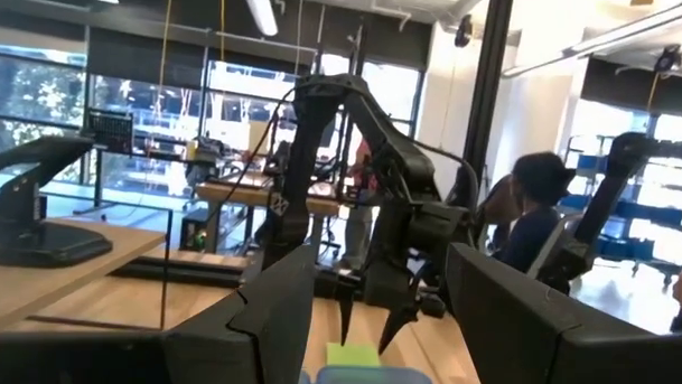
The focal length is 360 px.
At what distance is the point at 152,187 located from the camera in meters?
3.829

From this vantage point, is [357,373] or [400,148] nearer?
[357,373]

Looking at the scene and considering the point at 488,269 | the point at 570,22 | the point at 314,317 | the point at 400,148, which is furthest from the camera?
the point at 570,22

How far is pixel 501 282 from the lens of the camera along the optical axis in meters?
0.077

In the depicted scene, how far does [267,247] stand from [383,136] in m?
0.344

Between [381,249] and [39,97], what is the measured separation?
4.663 meters

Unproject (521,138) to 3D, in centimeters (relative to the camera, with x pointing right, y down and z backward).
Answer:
(202.8, -60.4, -404.0)

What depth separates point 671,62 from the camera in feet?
12.218

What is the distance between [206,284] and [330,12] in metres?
3.953

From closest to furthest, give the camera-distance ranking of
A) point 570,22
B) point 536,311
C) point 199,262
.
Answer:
point 536,311 → point 199,262 → point 570,22

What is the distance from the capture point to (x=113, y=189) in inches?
150.62

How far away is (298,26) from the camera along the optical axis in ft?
13.078

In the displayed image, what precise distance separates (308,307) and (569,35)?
14.680 ft

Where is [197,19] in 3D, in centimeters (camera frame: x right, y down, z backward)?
(-150.9, -181.5, -384.0)

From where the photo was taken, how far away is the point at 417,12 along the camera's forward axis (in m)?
3.886

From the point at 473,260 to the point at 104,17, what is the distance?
480.0 cm

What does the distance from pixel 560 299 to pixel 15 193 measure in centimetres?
52.4

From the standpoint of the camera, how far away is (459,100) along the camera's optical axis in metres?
4.081

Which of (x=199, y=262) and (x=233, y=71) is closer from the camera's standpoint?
(x=199, y=262)

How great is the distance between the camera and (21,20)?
370.2 cm

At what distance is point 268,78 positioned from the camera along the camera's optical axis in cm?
396.1

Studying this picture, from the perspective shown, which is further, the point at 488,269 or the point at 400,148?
the point at 400,148

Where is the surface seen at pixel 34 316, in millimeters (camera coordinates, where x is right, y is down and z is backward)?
(-441, 179, -520)
